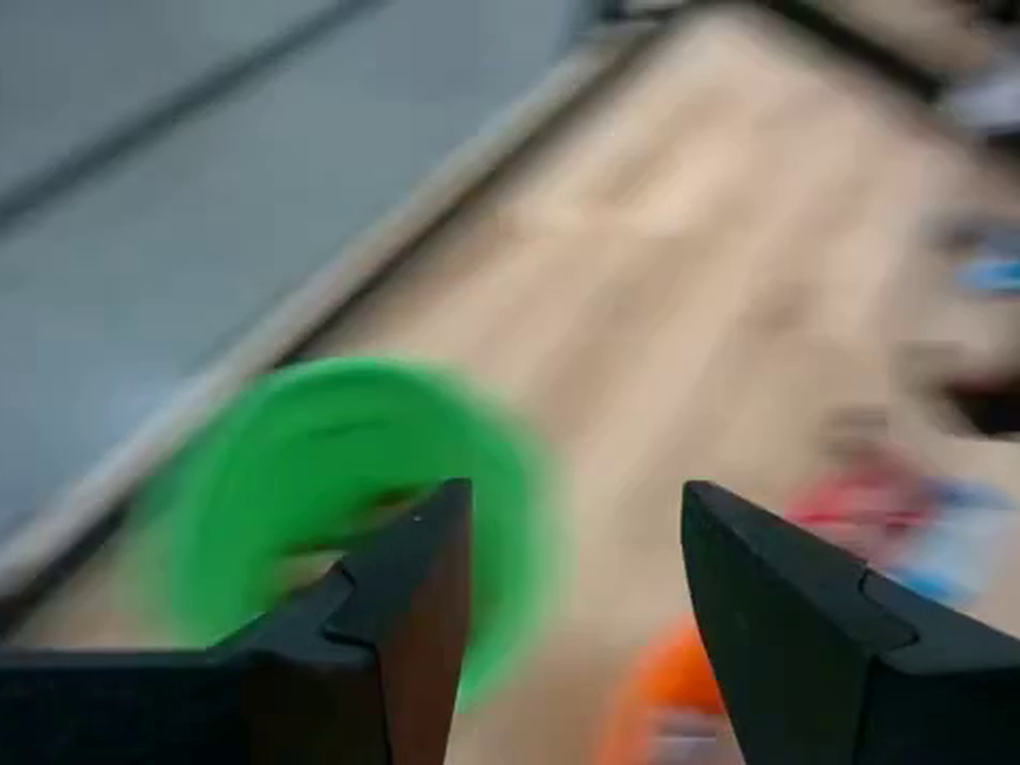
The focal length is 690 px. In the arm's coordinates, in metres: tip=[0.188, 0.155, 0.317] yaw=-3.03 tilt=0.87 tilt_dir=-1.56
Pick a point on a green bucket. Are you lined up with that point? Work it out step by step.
Green bucket: pixel (349, 432)
Going straight down, the gripper lands at: (487, 672)
Offset right in the picture ≈ -0.072 m
Offset up in the picture ≈ 0.122 m
Picture right, in the arm's axes = (cos(yaw), sin(yaw)) = (cos(-3.03), sin(-3.03)) = (-0.994, -0.111)
Picture up, in the arm's axes = (-sin(yaw), cos(yaw)) = (0.111, -0.994)
Move = offset right · picture right + offset up · picture up = -0.072 · (-0.994, -0.111) + 0.122 · (0.111, -0.994) = (0.085, -0.113) m
Target = tip + move = (0.188, 0.155) + (0.085, -0.113) = (0.273, 0.042) m
Distance to move = √(0.085² + (-0.113)²) = 0.141 m
Lined up (within 0.02 m)? 0.141 ≥ 0.02, so no
